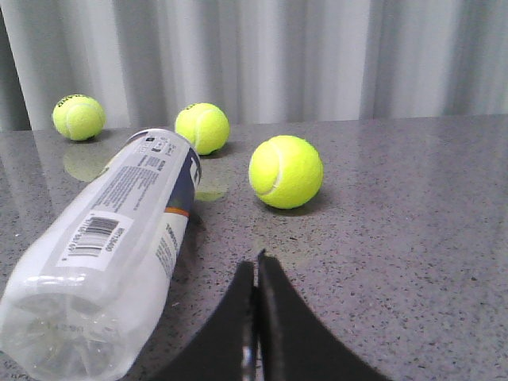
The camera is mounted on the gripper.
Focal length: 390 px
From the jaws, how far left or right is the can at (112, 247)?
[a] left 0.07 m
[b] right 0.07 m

[a] left 0.07 m

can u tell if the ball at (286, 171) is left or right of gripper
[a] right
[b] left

[a] right

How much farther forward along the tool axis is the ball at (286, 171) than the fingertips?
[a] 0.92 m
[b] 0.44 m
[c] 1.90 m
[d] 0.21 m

[d] 0.21 m

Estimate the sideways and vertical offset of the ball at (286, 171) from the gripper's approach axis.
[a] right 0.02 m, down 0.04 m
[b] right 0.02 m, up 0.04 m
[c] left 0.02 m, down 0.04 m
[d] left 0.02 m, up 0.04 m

[a] right 0.02 m, down 0.04 m

